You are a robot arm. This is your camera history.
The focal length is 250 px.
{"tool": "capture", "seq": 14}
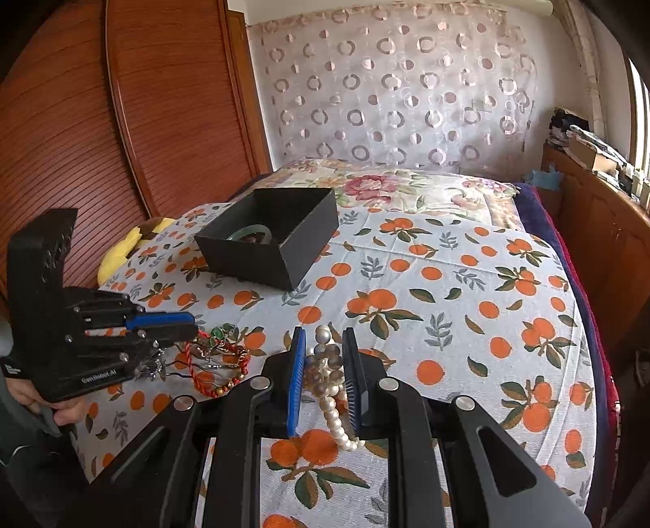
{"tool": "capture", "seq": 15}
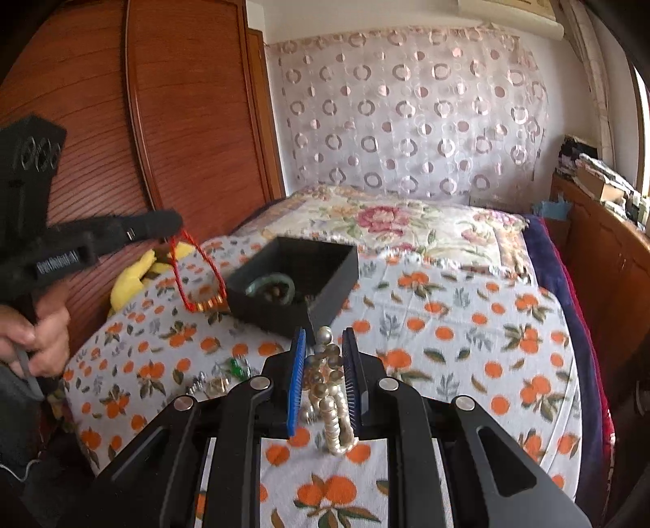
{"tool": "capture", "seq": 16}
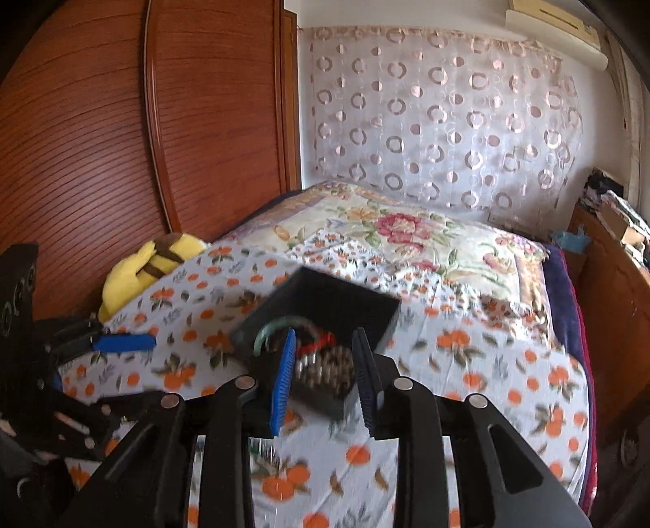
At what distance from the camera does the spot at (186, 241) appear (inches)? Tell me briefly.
Maybe 23.6 inches.
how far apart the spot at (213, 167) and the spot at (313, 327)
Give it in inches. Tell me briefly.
I get 36.3 inches.
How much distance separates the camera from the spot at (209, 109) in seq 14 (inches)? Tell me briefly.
Depth: 37.0 inches.
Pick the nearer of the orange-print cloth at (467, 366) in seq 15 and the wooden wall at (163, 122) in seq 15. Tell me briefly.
The orange-print cloth sits closer.
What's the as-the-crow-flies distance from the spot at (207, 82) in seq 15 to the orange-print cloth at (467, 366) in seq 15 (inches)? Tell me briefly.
That's roughly 52.9 inches.
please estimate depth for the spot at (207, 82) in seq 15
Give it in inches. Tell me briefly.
The spot at (207, 82) in seq 15 sits about 32.1 inches away.
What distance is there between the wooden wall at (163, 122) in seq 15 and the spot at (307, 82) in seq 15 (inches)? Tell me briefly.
Just about 61.1 inches.
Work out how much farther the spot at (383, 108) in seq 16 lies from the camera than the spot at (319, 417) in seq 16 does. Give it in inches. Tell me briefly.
Around 55.9 inches deeper.
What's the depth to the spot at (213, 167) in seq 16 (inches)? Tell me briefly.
That's 35.3 inches.
